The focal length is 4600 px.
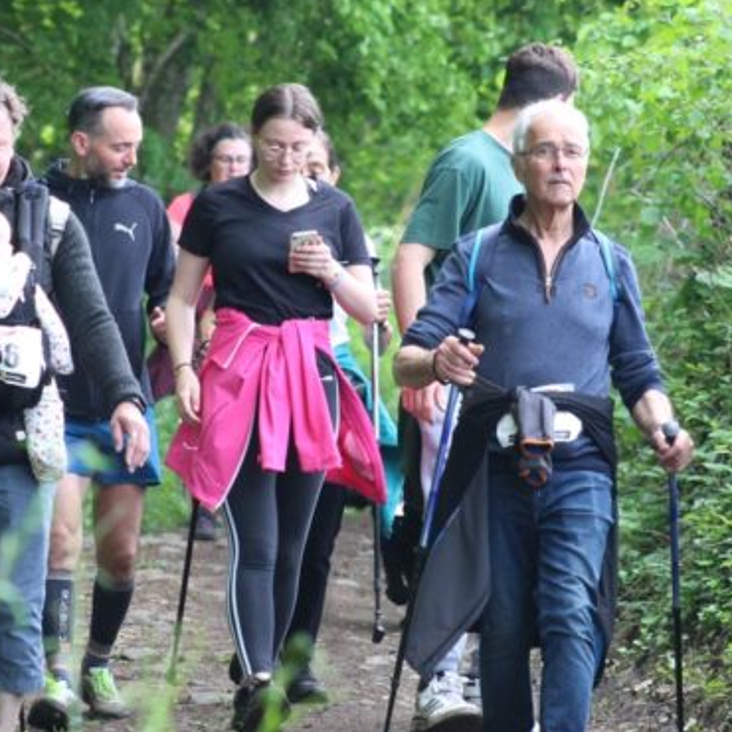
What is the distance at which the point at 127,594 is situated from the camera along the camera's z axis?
656 inches

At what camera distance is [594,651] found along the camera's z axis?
13845mm

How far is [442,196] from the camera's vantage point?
16202mm

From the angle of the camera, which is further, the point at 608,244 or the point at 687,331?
the point at 687,331

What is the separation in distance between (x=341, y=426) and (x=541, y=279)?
103 inches

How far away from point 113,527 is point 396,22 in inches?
827

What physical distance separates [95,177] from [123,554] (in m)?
1.39

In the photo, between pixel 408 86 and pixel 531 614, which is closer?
pixel 531 614

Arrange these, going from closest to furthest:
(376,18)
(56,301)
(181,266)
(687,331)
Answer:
(56,301), (181,266), (687,331), (376,18)

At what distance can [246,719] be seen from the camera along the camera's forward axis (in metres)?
15.3

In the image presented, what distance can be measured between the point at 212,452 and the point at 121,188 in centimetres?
163

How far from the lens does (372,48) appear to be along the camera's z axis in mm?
35527

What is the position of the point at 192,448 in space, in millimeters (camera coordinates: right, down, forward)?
(-595, 282, 15805)

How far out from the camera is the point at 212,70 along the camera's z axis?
142ft

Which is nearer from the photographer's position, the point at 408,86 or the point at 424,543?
the point at 424,543

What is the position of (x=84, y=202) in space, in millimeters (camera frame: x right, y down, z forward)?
(-1023, -592, 16679)

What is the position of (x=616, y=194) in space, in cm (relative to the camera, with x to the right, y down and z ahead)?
(136, -93, 2494)

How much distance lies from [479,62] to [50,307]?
29762 mm

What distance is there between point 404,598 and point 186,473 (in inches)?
109

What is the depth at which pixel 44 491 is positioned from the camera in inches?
495

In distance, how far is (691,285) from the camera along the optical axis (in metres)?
21.9

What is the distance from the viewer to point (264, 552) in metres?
15.4

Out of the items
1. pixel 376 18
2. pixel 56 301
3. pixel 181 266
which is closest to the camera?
pixel 56 301
